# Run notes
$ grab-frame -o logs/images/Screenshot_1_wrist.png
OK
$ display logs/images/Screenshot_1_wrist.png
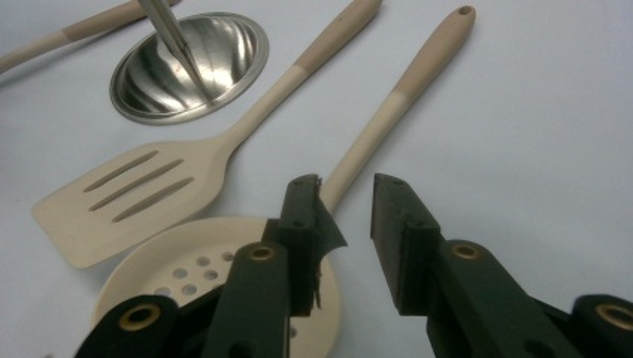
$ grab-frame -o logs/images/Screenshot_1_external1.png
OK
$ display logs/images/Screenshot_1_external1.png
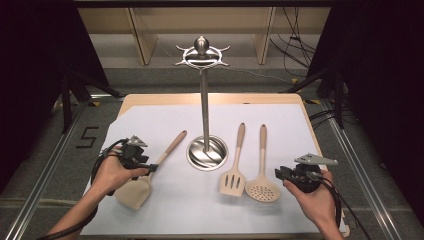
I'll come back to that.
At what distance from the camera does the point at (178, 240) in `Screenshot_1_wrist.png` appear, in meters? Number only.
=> 0.173
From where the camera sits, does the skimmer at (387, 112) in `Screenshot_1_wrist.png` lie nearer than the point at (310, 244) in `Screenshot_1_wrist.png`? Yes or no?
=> No.
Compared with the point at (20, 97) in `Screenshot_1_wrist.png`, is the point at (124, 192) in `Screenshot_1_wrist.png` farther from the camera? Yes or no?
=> No.
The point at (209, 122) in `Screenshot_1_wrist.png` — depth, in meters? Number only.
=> 0.249
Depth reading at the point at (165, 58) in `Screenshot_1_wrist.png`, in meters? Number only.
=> 0.290
